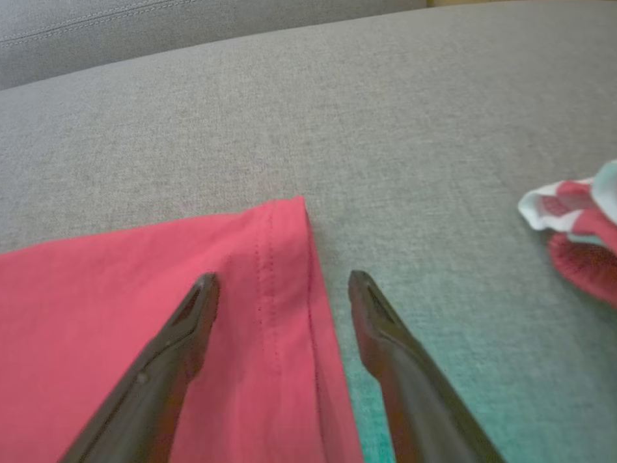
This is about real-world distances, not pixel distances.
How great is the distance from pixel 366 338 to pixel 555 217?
84 mm

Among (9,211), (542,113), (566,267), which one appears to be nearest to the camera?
(566,267)

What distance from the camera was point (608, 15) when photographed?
23.1 cm

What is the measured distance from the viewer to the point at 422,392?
6.5 cm

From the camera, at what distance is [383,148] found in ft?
0.504

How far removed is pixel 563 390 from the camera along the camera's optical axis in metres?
0.101

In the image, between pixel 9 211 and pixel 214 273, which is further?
pixel 9 211

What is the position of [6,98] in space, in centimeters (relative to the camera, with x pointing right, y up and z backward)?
(-21.3, 9.6, -20.8)

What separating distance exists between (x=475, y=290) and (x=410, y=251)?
0.026 m

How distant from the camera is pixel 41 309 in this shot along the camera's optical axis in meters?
0.106

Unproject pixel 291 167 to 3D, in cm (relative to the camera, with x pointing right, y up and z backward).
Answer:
(-0.8, 2.9, -14.9)

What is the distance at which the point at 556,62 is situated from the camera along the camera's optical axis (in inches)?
7.42

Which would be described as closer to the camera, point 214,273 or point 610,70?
point 214,273

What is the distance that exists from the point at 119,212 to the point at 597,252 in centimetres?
18.3

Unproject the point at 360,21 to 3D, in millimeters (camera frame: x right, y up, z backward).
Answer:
(36, 147, -237)

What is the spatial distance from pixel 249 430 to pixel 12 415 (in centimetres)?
8.0

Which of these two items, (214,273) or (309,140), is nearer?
(214,273)

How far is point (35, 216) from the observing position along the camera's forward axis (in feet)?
0.457

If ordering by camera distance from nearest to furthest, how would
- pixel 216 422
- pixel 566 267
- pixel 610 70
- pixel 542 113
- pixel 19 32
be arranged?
pixel 216 422
pixel 566 267
pixel 542 113
pixel 610 70
pixel 19 32

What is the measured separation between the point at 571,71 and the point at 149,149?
0.745 ft

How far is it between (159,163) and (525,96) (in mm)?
185

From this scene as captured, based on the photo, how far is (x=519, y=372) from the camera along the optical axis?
0.104 metres

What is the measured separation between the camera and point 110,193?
0.474ft
